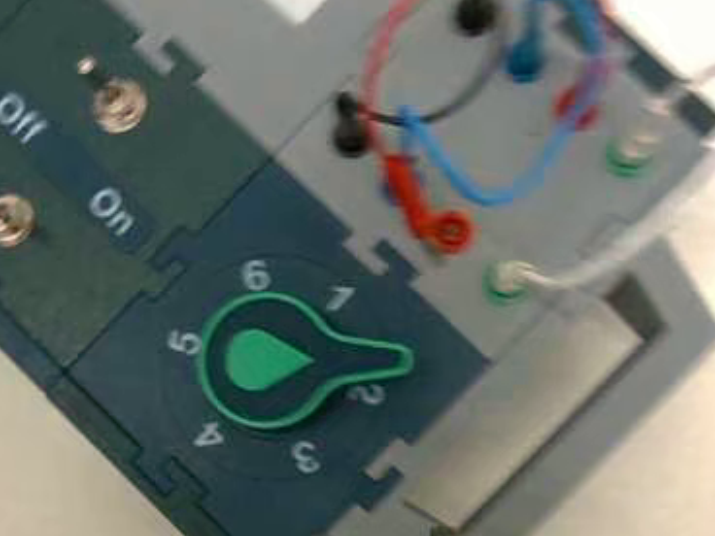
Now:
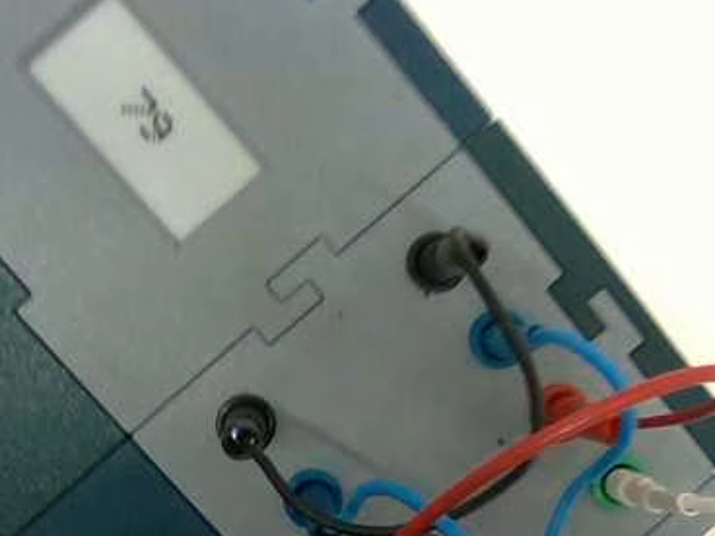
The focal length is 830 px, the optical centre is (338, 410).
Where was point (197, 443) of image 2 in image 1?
[318, 157]
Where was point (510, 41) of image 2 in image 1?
out of view
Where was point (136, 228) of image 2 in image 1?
[269, 20]
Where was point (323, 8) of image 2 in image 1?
out of view
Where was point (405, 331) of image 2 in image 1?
[455, 66]
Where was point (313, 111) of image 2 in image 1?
out of view
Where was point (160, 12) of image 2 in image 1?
out of view
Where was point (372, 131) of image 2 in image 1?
out of view
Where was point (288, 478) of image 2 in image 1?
[383, 175]
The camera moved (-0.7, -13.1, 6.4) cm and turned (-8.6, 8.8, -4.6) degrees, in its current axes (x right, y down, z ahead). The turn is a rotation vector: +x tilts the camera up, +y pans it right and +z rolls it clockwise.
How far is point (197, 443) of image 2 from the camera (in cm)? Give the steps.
Same point in image 1: (318, 157)
Lens distortion: small
Corrected for the turn = (318, 157) rotated by (8.6, -8.8, 4.6) degrees = (211, 2)
Parallax in y = 2 - 443 = -441 px
Pixels from centre = 2 - 410 = -408 px
Depth = (focal length · move down - pixels from centre · move ahead) / parallax = (830 · (-13.1) - (-408) · 6.4) / (-441) = (-10873 - (-2611.2)) / (-441) = -8261.8 / (-441) = 18.7 cm
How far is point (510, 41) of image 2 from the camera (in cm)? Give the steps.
Same point in image 1: out of view, so can't triangulate
Estimated depth ≈ 18.6 cm
